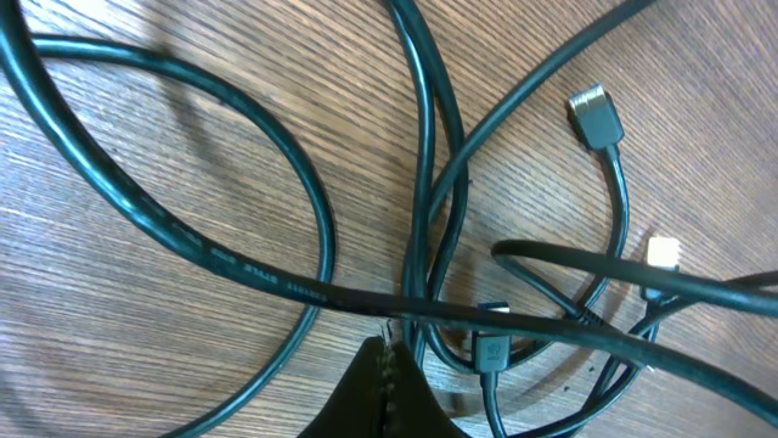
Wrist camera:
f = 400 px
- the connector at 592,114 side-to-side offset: right 8.0 cm
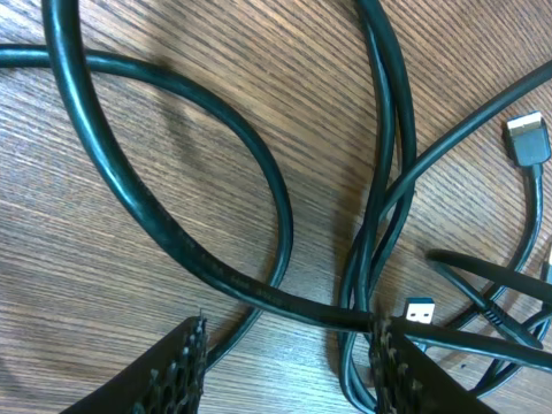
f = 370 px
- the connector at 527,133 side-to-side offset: right 10.0 cm
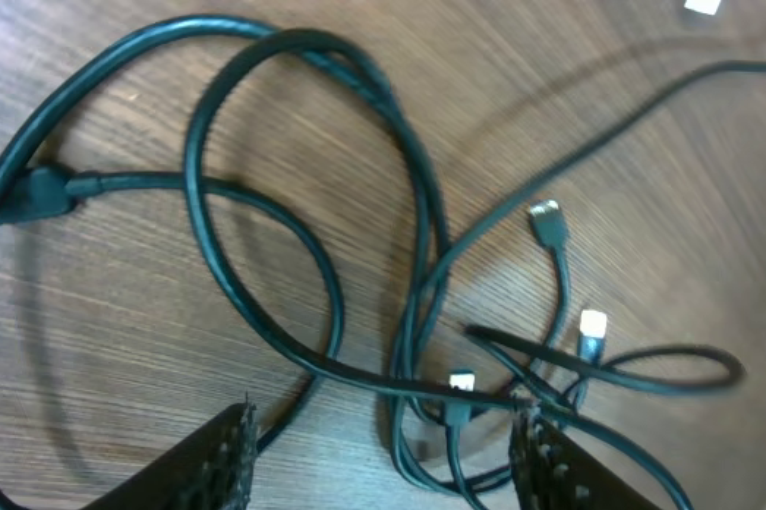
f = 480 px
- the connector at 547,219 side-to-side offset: right 7.6 cm
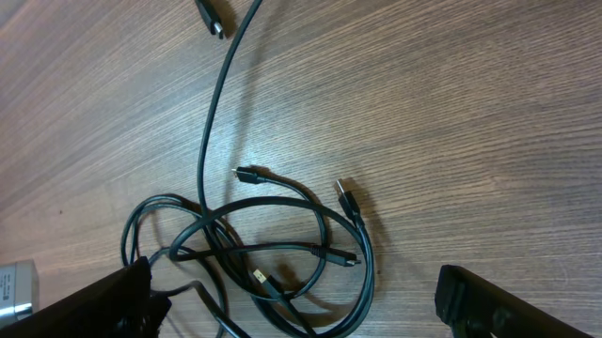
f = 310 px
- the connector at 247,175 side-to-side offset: left 4.6 cm
